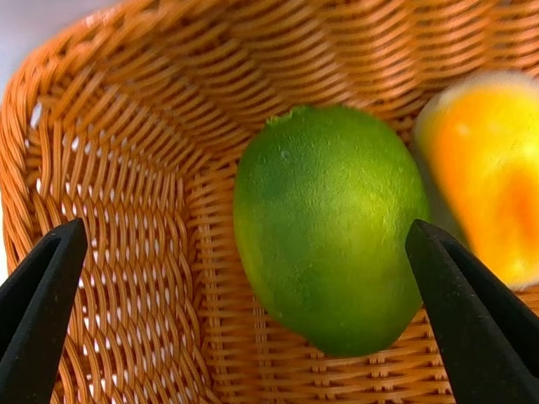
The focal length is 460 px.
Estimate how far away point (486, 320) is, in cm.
8.9
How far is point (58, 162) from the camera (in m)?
0.168
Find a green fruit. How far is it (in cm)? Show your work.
Pixel: (330, 202)
Endpoints: (331, 106), (331, 353)
Span in pixels = 353 - 106 = 247 px
Actual span ~ 8.2 cm
Depth = focal length * actual span / span in pixels = 460 * 8.2 / 247 = 15.3 cm
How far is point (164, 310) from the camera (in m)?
0.206
